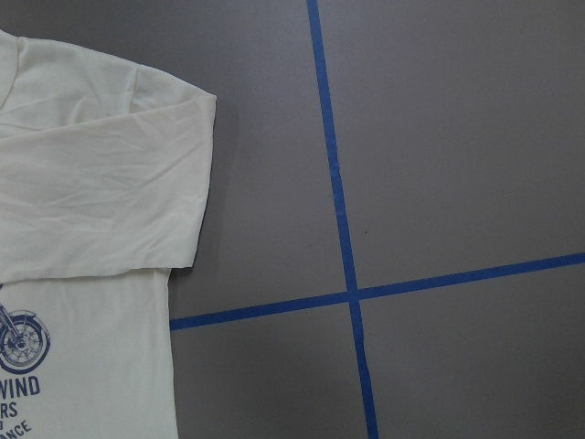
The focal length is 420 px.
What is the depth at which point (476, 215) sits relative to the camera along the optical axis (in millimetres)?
406

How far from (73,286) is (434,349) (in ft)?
1.106

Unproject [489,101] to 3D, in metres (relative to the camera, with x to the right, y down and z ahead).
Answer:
(0.191, -0.113, 0.411)

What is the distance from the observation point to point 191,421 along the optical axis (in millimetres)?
383

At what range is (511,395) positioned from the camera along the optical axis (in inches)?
15.79

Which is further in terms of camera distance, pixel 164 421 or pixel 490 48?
pixel 490 48

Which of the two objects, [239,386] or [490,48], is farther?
[490,48]

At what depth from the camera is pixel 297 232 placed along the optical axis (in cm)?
39.6

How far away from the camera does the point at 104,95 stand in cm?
38.8

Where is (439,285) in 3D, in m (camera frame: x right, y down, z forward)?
(0.138, 0.064, 0.401)

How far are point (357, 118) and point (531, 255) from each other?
0.214 m

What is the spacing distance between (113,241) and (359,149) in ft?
0.791

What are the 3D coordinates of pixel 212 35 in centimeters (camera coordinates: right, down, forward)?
(-7.6, -17.2, 39.8)

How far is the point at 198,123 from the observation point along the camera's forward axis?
38.2 cm

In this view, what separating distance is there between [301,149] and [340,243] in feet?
0.316

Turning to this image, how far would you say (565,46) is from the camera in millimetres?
418

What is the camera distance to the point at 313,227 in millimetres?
397

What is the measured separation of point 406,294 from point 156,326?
0.232 meters

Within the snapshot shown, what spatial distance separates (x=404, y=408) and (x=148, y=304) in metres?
0.255

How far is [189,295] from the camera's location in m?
0.388
